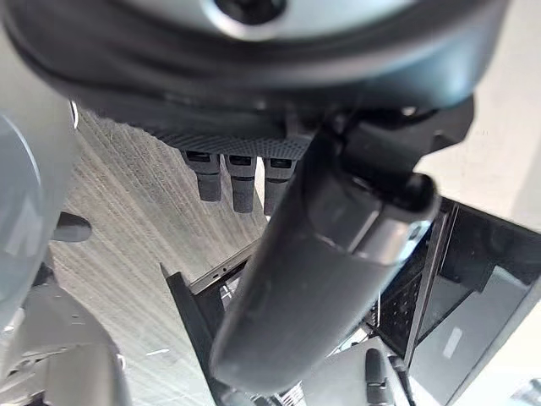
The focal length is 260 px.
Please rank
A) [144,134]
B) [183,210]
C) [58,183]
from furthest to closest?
[183,210], [144,134], [58,183]

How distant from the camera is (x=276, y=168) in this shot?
131 millimetres

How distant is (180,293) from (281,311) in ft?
1.310

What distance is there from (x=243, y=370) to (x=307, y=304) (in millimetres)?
35

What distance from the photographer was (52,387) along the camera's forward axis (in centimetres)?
21.3

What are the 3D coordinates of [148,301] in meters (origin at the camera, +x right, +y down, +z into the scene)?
(-0.446, 0.299, 0.857)

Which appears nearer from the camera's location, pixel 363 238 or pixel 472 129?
pixel 363 238

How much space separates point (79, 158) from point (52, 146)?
0.502 metres

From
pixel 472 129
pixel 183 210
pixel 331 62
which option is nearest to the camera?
pixel 331 62

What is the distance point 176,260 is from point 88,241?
25.3 centimetres

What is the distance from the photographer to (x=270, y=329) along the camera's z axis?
0.218 feet

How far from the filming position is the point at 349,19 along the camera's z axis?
0.121ft

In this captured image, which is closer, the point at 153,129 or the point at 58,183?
the point at 153,129

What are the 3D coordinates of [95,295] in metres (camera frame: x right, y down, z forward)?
(-0.540, 0.242, 0.743)

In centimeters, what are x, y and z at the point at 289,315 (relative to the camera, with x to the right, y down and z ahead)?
(0.2, 2.5, 6.3)

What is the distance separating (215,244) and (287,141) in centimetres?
88.0

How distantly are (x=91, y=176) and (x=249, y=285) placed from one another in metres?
0.706

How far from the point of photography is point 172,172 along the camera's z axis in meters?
0.717

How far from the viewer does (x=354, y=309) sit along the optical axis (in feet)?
0.199

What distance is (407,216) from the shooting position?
49 millimetres

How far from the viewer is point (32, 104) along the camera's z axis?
0.160 metres

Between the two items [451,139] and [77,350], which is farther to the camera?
[77,350]

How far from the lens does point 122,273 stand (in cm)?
76.0
